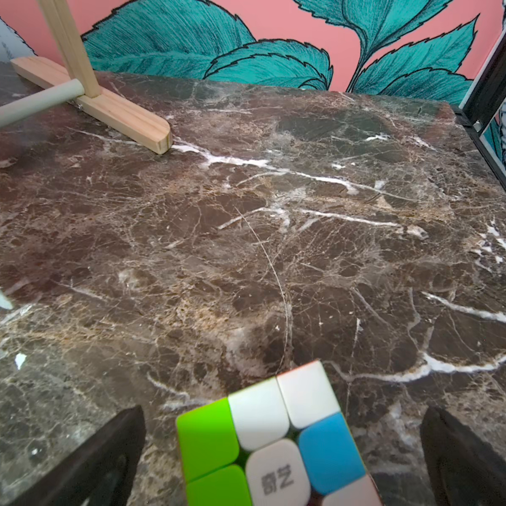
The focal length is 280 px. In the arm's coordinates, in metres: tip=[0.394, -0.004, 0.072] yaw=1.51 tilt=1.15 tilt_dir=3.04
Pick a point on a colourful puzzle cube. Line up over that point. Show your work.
Colourful puzzle cube: pixel (274, 441)
Where the gripper would land: (281, 423)
Error right in the picture ≈ -0.002 m
Error up in the picture ≈ -0.005 m
Picture right, in the arm's axes = (cos(yaw), sin(yaw)) = (cos(1.51), sin(1.51)) = (0.061, 0.998)
Picture up, in the arm's axes = (-sin(yaw), cos(yaw)) = (-0.998, 0.061)
Move = error right × picture right + error up × picture up = -0.002 × (0.061, 0.998) + (-0.005) × (-0.998, 0.061) = (0.005, -0.002) m
Goal = tip + move = (0.394, -0.004) + (0.005, -0.002) = (0.399, -0.006) m
Length of the move = √(0.005² + (-0.002)²) = 0.005 m
Lined up already (within 0.02 m)? 0.005 < 0.02, so yes
